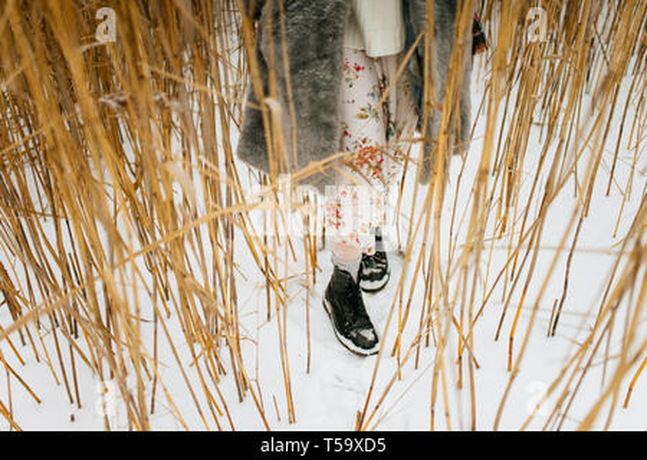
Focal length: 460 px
Operator: Quick one: is the black rubber boot at (350, 314) under 0.6ft wide?
(A) No (B) Yes
Robot: B
